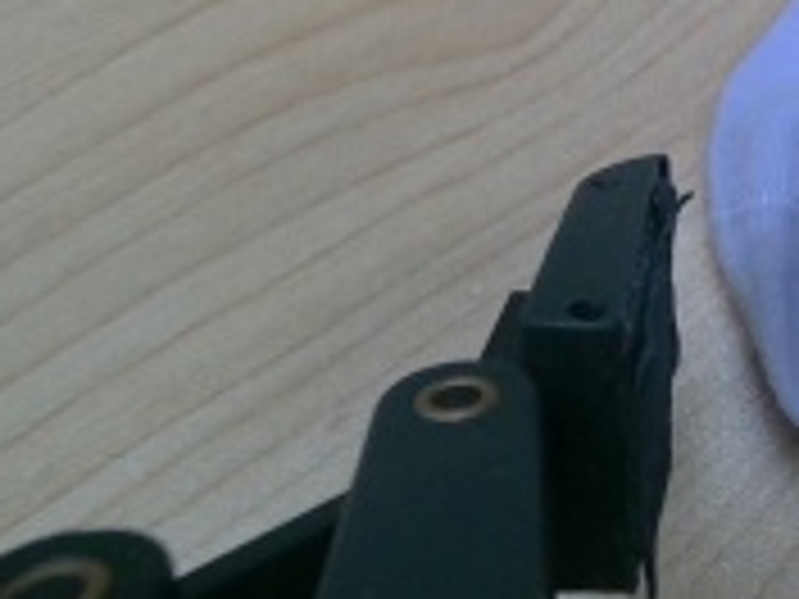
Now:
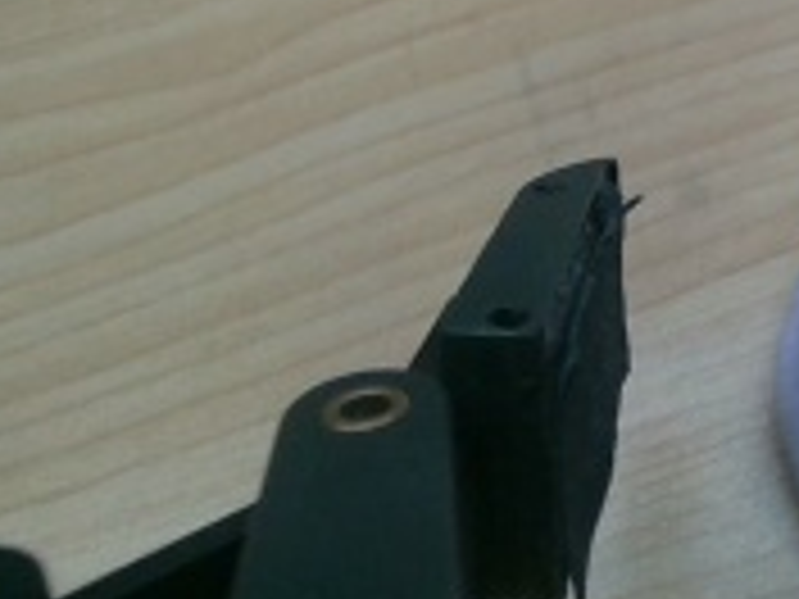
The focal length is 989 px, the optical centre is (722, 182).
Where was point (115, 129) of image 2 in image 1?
out of view
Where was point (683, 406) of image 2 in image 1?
out of view
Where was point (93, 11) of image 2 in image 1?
out of view
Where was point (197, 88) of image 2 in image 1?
out of view
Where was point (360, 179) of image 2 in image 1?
out of view
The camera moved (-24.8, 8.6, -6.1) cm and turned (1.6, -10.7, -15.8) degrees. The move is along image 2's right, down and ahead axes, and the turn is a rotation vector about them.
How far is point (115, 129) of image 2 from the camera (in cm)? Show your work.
In image 1: out of view, so can't triangulate
Estimated depth ~ 17.0 cm
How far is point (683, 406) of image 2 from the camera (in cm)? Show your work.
In image 1: out of view, so can't triangulate
Estimated depth ~ 14.4 cm
